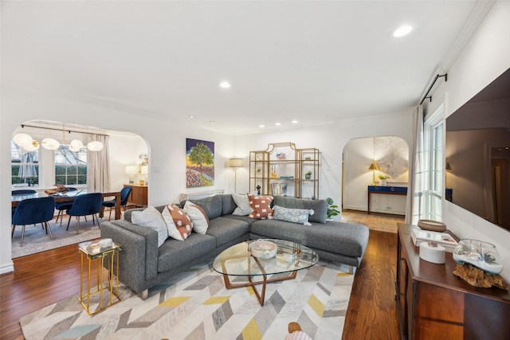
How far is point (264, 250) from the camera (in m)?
2.326
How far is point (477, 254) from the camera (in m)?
1.104
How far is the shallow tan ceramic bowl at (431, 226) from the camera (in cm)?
190.0
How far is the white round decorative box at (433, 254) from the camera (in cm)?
132.7
